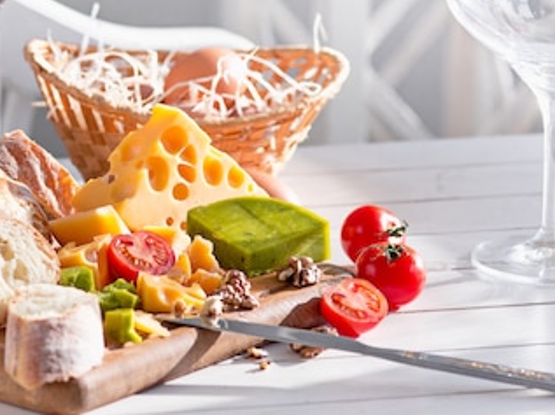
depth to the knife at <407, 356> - 1.2 m
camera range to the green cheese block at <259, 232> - 1.4 m
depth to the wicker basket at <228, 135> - 1.5 m
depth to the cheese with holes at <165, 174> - 1.4 m
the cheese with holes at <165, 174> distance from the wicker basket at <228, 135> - 0.1 m
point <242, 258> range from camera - 1.3 m
